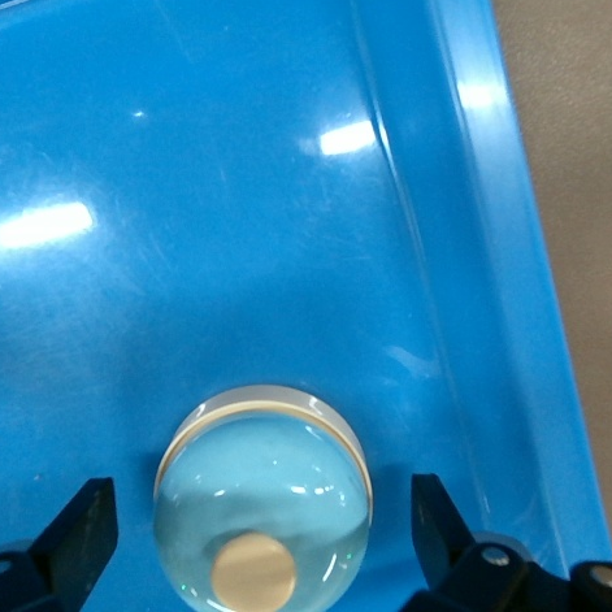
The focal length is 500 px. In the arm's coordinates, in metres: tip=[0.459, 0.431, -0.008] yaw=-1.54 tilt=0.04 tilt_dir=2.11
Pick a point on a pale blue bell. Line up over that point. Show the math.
Pale blue bell: at (264, 503)
Spot straight below the gripper: (263, 485)
Offset right in the picture ~ 0.004 m
Offset up in the picture ~ 0.016 m (measured in the arm's xy plane; from this camera angle, the point appears below the landing spot)
Picture right, in the arm's axes = (cos(yaw), sin(yaw)) = (cos(-1.54), sin(-1.54)) = (0.031, -1.000)
Picture up, in the arm's axes = (-sin(yaw), cos(yaw)) = (1.000, 0.031)
Move = offset right * picture right + offset up * picture up = 0.004 * (0.031, -1.000) + 0.016 * (1.000, 0.031) = (0.016, -0.004) m
Target = tip + move = (0.459, 0.431) + (0.016, -0.004) = (0.475, 0.427) m
Distance to move = sqrt(0.016**2 + (-0.004)**2) = 0.016 m
Lined up to begin with (within 0.02 m)? 0.016 < 0.02, so yes
